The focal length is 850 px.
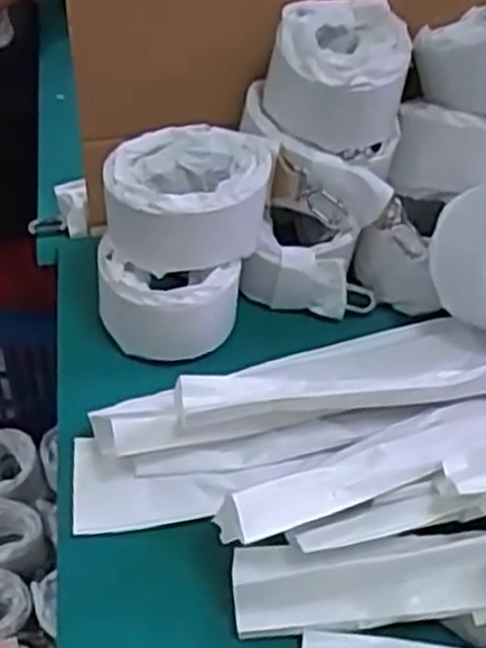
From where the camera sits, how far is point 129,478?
0.457 m

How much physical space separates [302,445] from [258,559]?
70 mm

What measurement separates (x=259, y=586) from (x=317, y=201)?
0.242m

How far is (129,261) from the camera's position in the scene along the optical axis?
1.660 feet

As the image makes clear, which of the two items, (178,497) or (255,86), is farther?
(255,86)

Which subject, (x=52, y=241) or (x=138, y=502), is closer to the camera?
(x=138, y=502)

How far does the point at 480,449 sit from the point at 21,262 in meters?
0.710

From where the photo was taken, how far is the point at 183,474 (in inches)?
17.92

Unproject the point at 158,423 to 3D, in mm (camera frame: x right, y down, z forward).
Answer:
(-44, 51, 439)

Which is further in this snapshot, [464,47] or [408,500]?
[464,47]

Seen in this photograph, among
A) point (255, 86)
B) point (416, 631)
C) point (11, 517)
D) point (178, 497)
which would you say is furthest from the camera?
point (11, 517)

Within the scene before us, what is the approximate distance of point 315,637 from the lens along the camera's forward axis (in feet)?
1.317

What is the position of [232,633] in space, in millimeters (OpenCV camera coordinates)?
(-5, 146, 406)

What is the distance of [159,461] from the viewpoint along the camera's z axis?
0.456 meters

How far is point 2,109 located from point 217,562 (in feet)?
1.836

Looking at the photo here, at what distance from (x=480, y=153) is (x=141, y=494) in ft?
0.970

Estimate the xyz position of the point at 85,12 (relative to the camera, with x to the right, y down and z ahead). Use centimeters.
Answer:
(-14.4, -28.4, 76.6)

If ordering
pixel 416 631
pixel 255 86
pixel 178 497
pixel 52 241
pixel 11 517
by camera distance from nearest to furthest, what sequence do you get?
pixel 416 631
pixel 178 497
pixel 255 86
pixel 52 241
pixel 11 517

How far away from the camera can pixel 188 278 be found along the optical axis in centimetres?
49.2

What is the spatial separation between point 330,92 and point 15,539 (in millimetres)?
750

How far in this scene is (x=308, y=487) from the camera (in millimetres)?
397

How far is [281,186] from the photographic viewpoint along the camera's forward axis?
51.9cm

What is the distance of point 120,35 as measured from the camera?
80.3 cm
